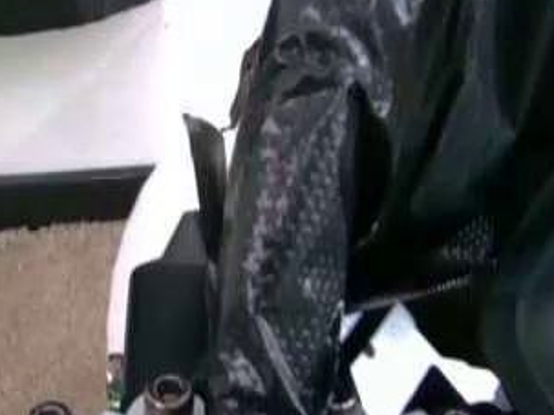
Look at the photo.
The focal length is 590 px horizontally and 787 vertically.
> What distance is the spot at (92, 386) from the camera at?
approx. 48.5cm
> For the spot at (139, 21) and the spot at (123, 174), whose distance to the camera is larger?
the spot at (123, 174)
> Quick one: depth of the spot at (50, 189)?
approx. 53.3cm
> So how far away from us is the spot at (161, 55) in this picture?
approx. 51.8cm
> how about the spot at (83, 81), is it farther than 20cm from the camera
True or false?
true
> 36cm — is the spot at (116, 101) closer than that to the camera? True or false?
false
